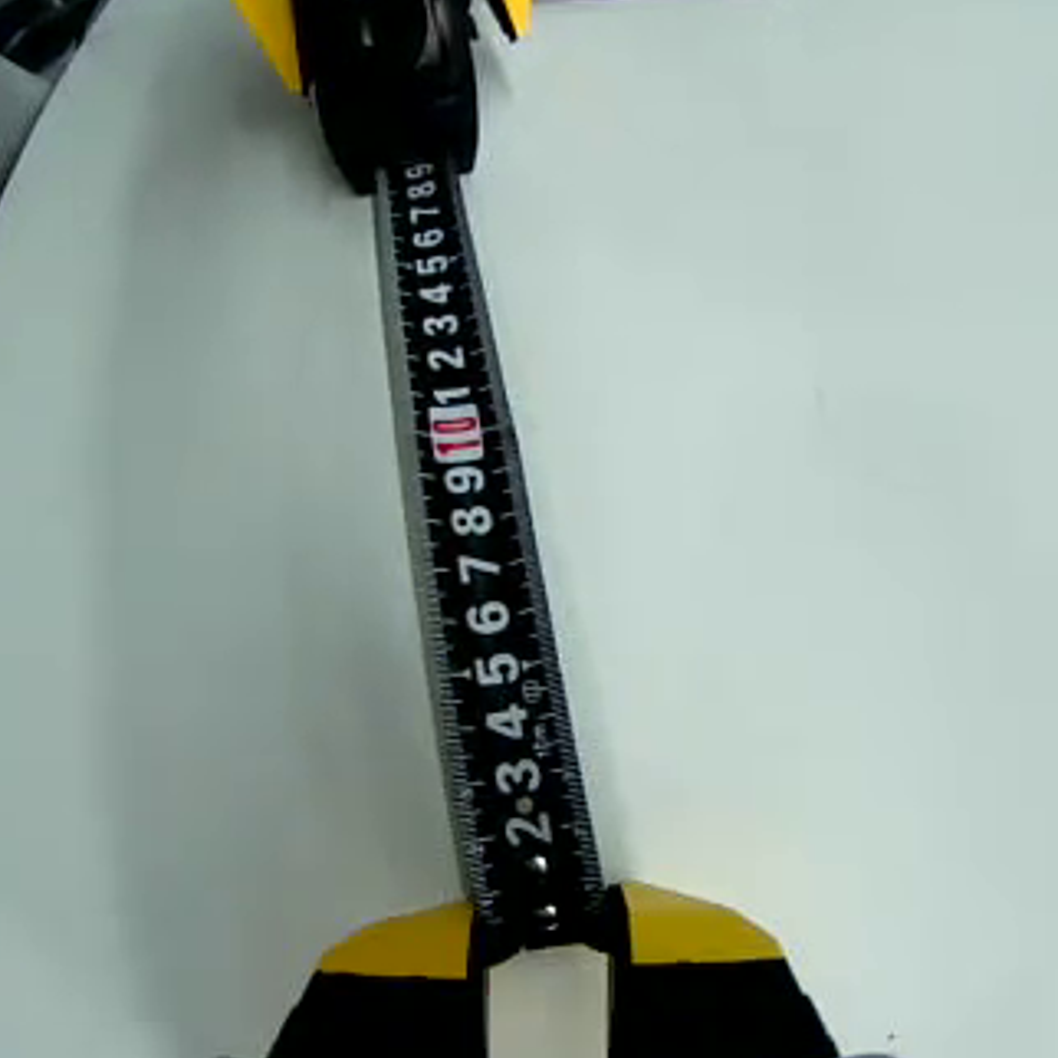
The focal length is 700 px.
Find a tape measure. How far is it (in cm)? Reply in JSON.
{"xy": [504, 731], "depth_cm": 12.3}
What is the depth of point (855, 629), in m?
0.135
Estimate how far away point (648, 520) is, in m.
0.144
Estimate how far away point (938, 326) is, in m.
0.155
